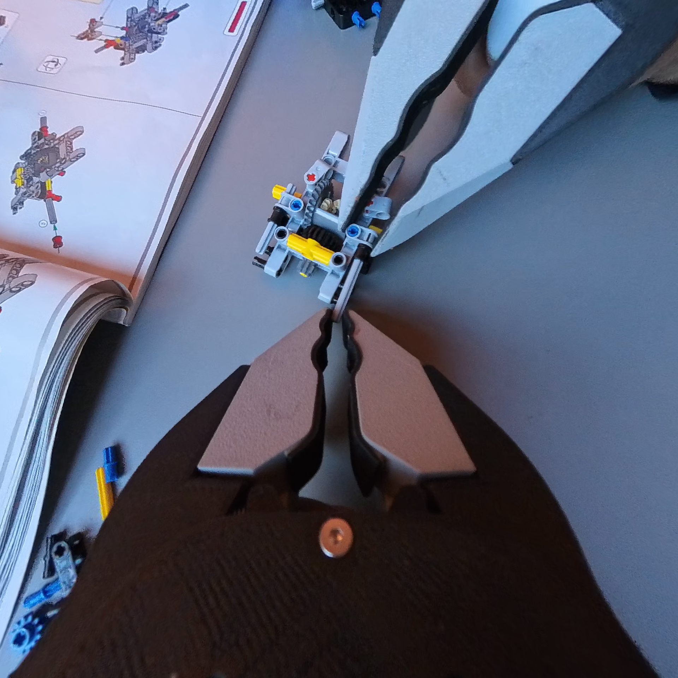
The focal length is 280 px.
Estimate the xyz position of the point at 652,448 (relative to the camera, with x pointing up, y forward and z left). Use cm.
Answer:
(-5.2, 13.5, -14.9)

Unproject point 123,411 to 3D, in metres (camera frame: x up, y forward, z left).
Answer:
(-0.037, 0.145, 0.110)

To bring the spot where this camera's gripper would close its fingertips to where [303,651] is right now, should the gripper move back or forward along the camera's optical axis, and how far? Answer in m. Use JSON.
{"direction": "back", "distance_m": 0.114}

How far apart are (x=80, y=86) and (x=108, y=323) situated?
6.68 inches

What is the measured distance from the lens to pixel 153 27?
0.202m

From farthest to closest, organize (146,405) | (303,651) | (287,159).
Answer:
1. (287,159)
2. (146,405)
3. (303,651)

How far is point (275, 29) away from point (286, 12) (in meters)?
0.019

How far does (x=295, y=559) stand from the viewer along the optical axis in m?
0.047

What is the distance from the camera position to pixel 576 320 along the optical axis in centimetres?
15.1

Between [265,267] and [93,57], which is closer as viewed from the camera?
[265,267]

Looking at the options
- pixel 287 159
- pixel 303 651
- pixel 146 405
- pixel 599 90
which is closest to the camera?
pixel 303 651

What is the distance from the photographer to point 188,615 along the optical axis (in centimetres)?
4.1

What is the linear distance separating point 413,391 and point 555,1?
0.452 feet

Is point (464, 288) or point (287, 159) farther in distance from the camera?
point (287, 159)

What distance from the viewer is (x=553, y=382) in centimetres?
14.4

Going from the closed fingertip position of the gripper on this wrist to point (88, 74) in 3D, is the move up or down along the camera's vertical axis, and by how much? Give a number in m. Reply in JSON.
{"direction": "up", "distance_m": 0.163}

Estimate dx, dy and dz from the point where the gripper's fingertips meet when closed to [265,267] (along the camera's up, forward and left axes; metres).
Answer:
(0.023, 0.001, 0.039)

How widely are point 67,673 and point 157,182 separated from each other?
0.675 feet

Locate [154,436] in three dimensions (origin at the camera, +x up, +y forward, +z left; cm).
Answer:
(-4.9, 14.2, 9.2)

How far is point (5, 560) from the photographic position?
124 millimetres

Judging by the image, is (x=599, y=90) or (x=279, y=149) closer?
(x=599, y=90)

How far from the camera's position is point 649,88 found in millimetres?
185

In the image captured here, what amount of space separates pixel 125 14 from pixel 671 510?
0.442 metres

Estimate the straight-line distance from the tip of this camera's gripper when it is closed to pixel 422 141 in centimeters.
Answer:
12.5

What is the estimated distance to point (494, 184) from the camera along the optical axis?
171mm

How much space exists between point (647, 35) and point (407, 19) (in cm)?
7.3

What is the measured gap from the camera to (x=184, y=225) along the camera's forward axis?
17.0cm
